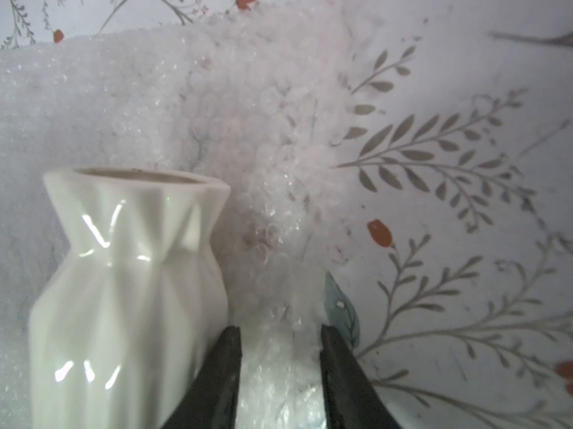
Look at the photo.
What is the two-direction offset between the gripper axis and the cream-white vase? Reply in plain English.
Answer: Jog 1.8 inches left and 1.0 inches up.
